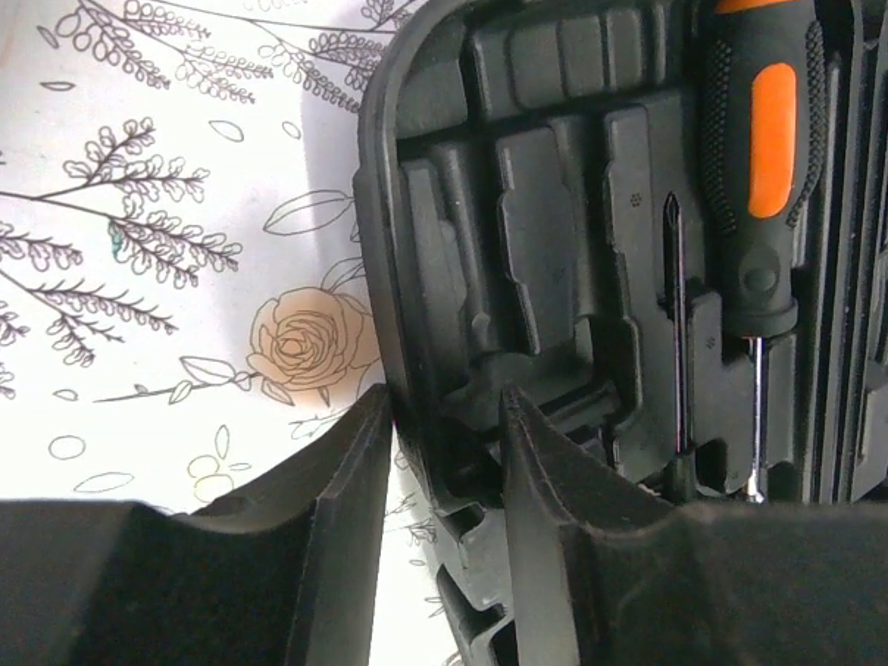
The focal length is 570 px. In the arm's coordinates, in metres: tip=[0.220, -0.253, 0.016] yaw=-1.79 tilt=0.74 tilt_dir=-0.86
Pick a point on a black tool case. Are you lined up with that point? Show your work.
Black tool case: pixel (537, 202)
Going straight down, the gripper lands at: (445, 398)
Offset right in the image ≈ 0.016 m
Offset up in the image ≈ 0.051 m
Image right, in the arm's axes = (cos(yaw), sin(yaw)) = (cos(-1.79), sin(-1.79)) = (-0.217, -0.976)
Image up, in the arm's axes = (-sin(yaw), cos(yaw)) = (0.976, -0.217)
Move = offset right · image right + offset up · image up = 0.016 · (-0.217, -0.976) + 0.051 · (0.976, -0.217) = (0.046, -0.027) m
New position = tip + move = (0.220, -0.253) + (0.046, -0.027) = (0.266, -0.280) m
Length of the move = √(0.046² + (-0.027)²) = 0.053 m
Lined up (within 0.02 m)? 0.053 ≥ 0.02, so no
